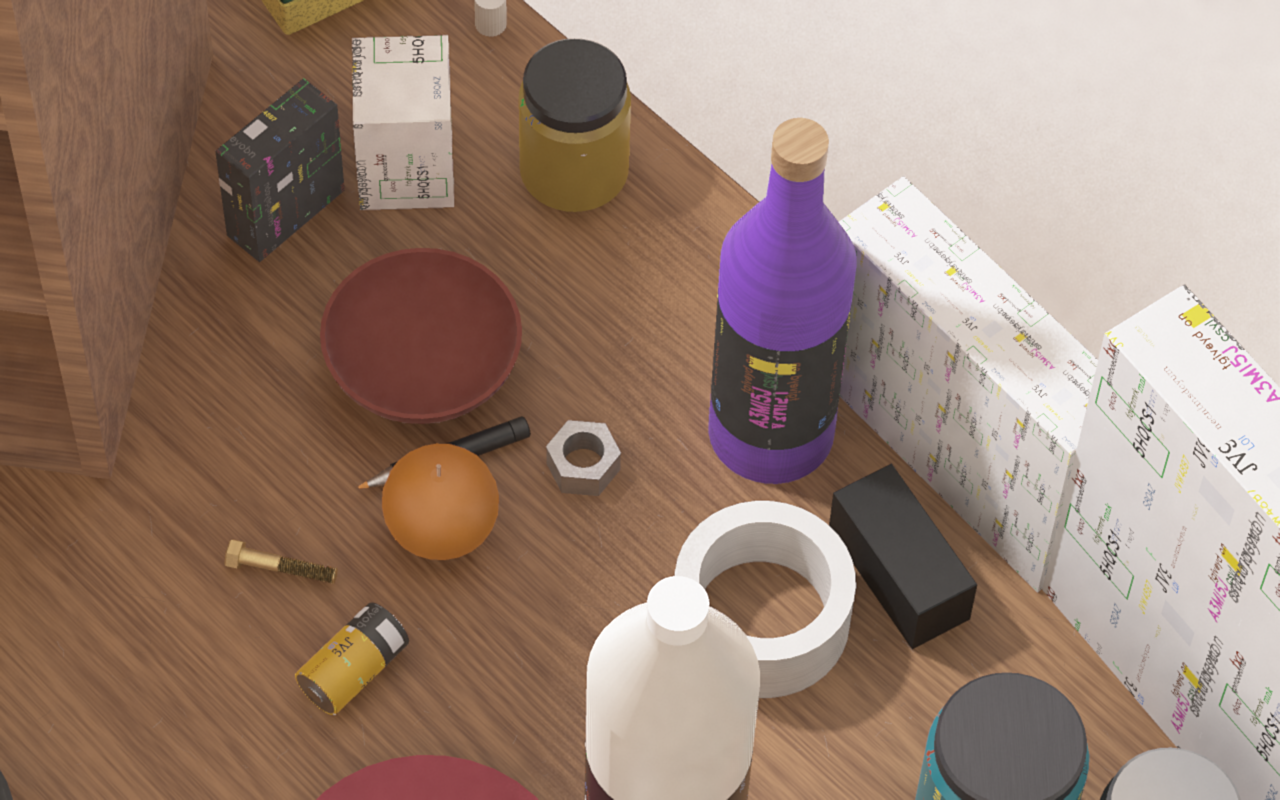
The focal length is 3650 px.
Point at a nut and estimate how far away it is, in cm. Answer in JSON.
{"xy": [588, 440], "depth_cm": 218.0}
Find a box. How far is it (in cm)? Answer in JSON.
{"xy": [902, 556], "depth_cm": 210.6}
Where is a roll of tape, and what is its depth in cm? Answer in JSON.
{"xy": [797, 552], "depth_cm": 213.1}
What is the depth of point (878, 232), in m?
2.079
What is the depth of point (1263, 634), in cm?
192.4
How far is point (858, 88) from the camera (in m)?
3.140
